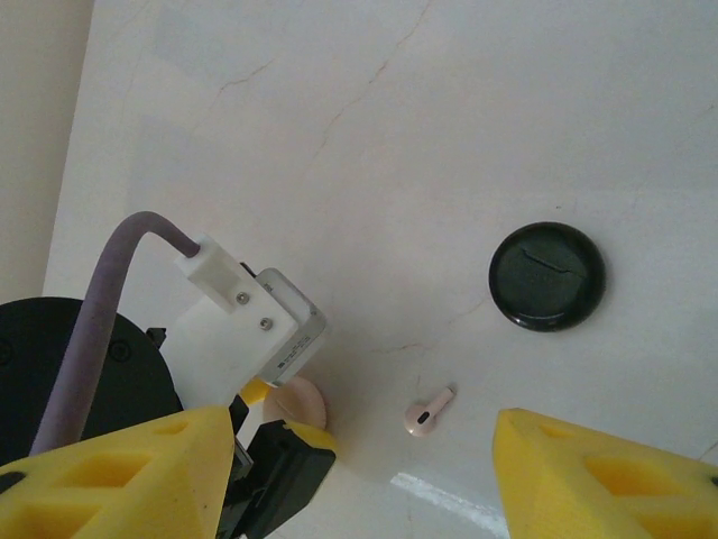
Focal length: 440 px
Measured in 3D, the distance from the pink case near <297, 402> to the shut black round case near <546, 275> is 17 centimeters.
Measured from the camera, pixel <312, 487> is 23 centimeters away.
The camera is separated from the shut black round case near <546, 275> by 19 centimeters.
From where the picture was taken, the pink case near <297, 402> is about 28 centimeters away.
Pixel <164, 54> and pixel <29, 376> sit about 47 centimeters from each other.
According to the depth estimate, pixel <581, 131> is 20 centimeters from the camera.
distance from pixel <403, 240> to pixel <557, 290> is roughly 10 centimeters
